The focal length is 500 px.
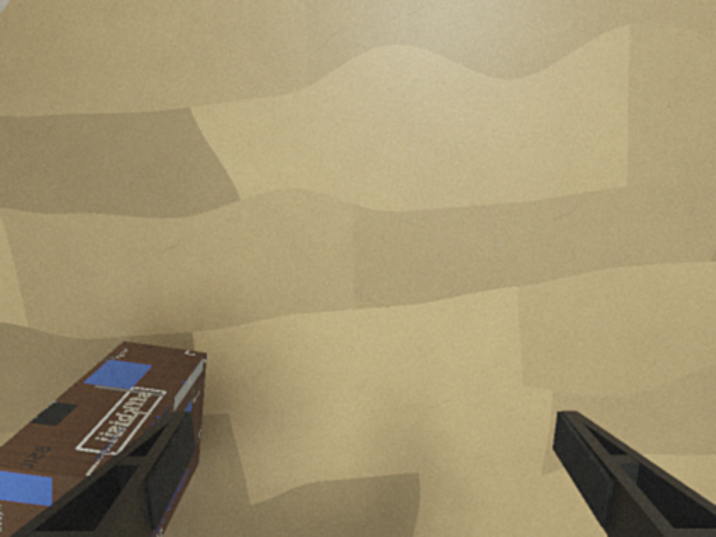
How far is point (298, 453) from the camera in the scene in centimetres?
25.5

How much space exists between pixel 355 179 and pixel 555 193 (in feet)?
0.291

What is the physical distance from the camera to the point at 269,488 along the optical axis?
260mm

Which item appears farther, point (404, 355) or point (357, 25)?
point (404, 355)

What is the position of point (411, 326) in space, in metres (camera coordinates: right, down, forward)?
(0.026, 0.028, 0.236)

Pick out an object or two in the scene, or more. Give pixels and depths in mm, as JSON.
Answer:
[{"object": "box", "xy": [99, 427], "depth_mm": 174}]

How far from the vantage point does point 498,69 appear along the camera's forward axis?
206mm

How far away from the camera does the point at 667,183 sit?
218mm

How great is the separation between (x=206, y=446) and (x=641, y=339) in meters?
0.221

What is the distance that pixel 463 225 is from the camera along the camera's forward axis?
22.3cm

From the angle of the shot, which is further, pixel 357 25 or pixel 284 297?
pixel 284 297

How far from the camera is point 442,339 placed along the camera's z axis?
0.780ft

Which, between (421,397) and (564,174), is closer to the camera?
(564,174)

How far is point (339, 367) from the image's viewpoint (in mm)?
242

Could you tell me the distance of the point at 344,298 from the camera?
0.764 feet

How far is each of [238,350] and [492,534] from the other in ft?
0.553

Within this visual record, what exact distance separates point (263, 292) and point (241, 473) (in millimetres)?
100

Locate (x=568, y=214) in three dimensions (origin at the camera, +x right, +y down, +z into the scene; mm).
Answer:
(94, -24, 222)
